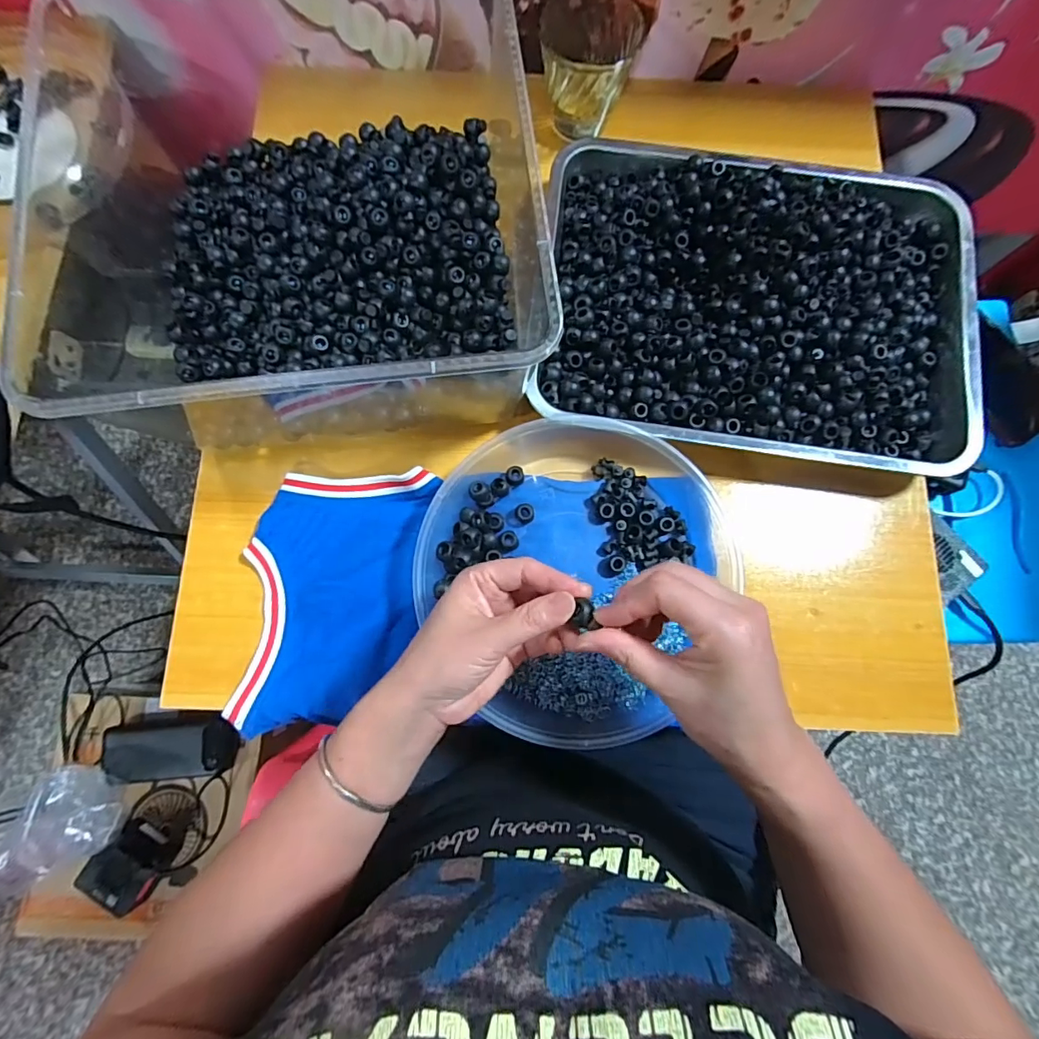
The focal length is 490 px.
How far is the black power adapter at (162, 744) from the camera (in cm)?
65.3
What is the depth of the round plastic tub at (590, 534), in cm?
37.1
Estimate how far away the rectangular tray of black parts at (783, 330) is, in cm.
40.3
